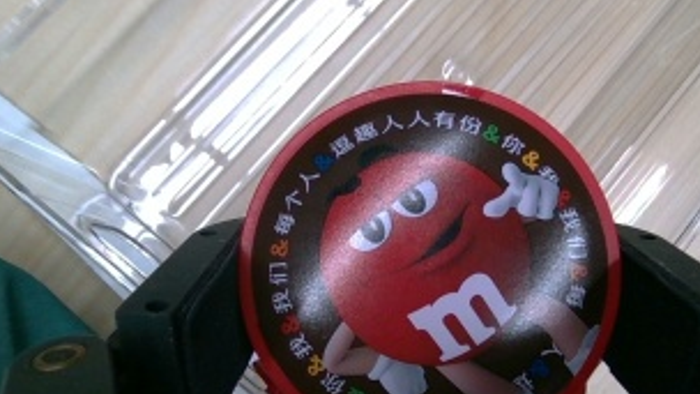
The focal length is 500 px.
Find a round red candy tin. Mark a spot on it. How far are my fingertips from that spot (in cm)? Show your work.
Where the fingertips would meet: pixel (433, 262), depth ≈ 11.2 cm
Round red candy tin: pixel (431, 245), depth ≈ 8.6 cm
Ahead = object depth - fingertip depth = 8.6 - 11.2 = -2.6 cm
Right of the fingertips ≈ -0.3 cm
Down from the fingertips ≈ -0.3 cm
Total distance = √(ahead² + right² + down²) = √((-2.6)² + (-0.3)² + (-0.3)²) = 2.6 cm
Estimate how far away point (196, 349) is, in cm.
7.2
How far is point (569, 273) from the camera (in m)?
0.086
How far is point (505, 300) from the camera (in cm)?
8.6
